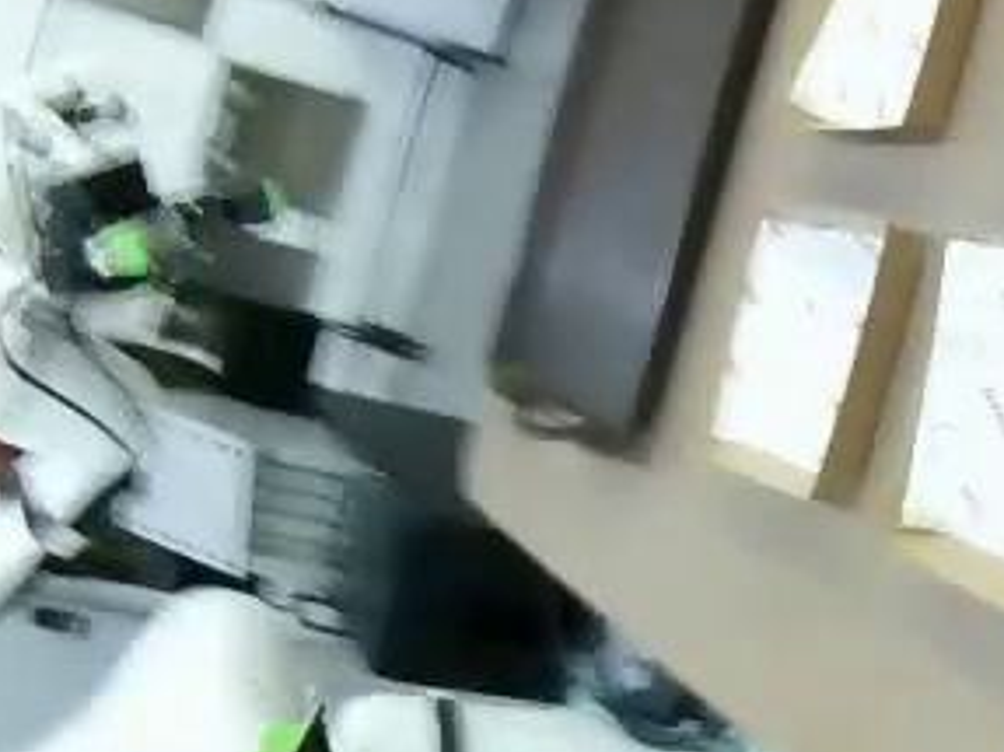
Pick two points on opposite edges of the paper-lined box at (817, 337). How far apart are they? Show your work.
True size ≈ 14.1 cm
Edges: (780, 487), (844, 229)
Apparent size = sqrt((844 - 780)^2 + (487 - 229)^2) = 266 px
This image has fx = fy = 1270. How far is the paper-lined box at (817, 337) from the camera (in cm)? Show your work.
Distance = focal length * true size / apparent size = 1270 * 14.1 / 266 = 67.3 cm
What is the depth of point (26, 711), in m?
3.863
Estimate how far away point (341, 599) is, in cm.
189.2
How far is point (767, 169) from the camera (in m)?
0.769
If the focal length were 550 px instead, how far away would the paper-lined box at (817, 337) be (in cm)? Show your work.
Distance = focal length * true size / apparent size = 550 * 14.1 / 266 = 29.2 cm
